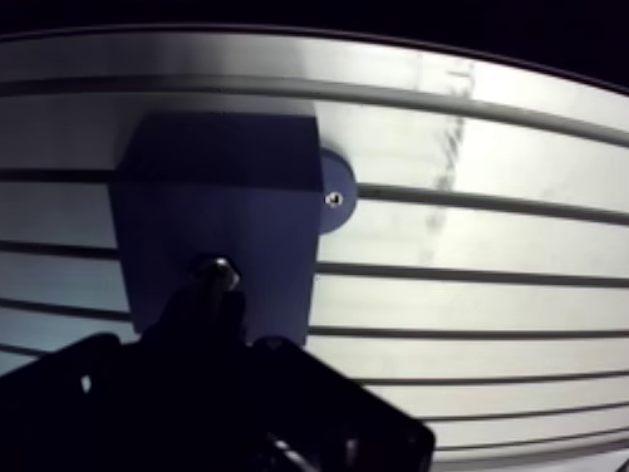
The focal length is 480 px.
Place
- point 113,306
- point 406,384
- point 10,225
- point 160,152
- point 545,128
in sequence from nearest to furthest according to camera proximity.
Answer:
point 160,152
point 545,128
point 10,225
point 113,306
point 406,384

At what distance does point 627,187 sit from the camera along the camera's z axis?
0.238m

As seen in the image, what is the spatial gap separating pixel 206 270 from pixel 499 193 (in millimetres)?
157

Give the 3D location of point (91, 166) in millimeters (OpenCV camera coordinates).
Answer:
(-113, -36, 225)

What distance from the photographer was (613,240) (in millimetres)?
259

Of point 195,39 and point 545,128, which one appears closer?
point 195,39

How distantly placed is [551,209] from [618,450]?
1.193 feet

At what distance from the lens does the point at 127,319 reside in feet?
0.948

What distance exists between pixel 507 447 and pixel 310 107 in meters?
0.369

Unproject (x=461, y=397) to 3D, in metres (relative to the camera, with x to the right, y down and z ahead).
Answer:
(0.114, 0.123, 0.344)

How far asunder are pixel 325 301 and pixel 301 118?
115 mm

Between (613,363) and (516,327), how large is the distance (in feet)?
0.408

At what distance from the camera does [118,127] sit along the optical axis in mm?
214

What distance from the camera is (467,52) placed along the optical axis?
0.204 m

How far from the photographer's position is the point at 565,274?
0.896 ft

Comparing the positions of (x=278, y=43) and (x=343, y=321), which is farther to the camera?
(x=343, y=321)

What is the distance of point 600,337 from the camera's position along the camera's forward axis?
1.031 ft

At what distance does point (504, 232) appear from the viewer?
25.4 cm

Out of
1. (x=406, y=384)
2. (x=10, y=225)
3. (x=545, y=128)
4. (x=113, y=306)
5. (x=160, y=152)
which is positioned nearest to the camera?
(x=160, y=152)

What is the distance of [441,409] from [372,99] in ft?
0.826

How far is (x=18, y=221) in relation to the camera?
241 mm

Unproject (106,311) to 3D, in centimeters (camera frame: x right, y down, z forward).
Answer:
(-13.5, 4.9, 29.0)

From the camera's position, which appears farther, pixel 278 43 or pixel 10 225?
pixel 10 225
